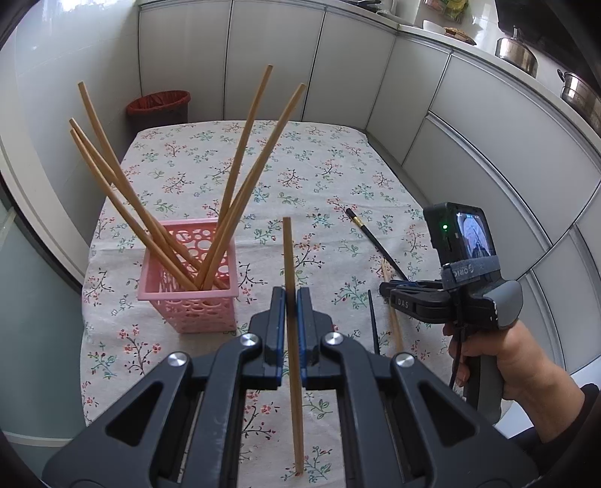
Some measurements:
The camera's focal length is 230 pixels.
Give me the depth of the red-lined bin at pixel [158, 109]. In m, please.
0.603 m

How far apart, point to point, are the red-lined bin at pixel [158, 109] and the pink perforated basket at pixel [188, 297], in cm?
75.8 cm

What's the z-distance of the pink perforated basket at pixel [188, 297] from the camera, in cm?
14.6 cm

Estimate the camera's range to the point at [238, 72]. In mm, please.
816 mm

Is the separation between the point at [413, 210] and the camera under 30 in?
yes

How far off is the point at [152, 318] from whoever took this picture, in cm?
21.7 cm

